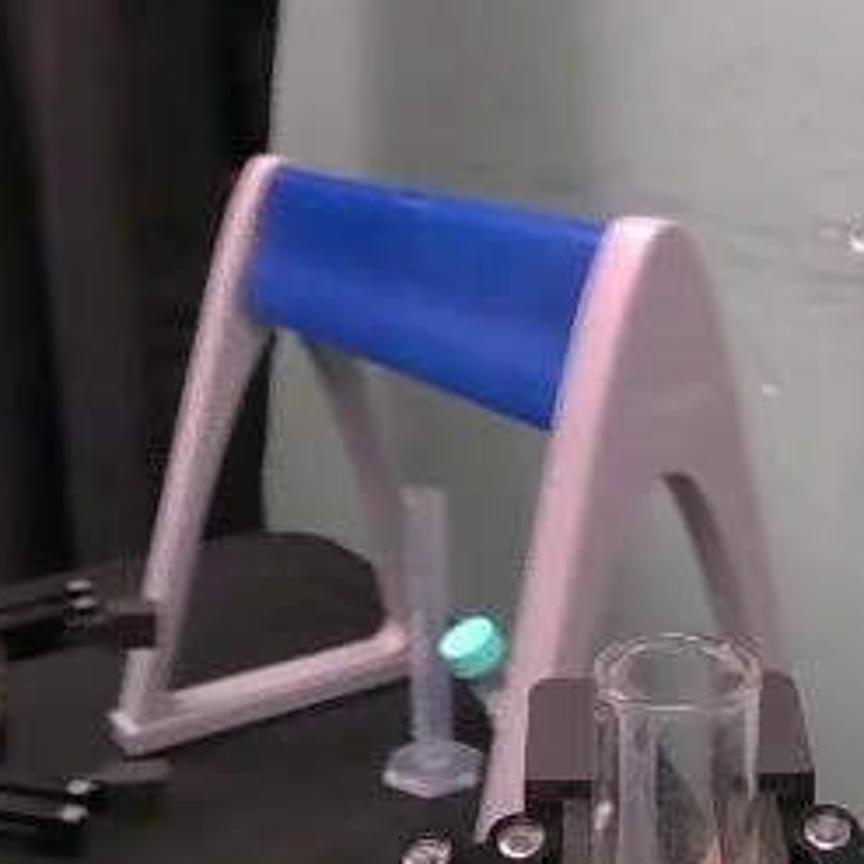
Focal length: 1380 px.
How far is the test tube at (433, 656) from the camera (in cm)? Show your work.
Physical size ~ 13.6 cm
Edge pixels: (433, 491), (433, 795)
Size in pixels = 795 - 491 = 304 px
Depth = focal length * physical size / size in pixels = 1380 * 13.6 / 304 = 61.7 cm
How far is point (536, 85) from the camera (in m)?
1.140
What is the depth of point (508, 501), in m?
1.215
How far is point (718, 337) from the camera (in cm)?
44.3
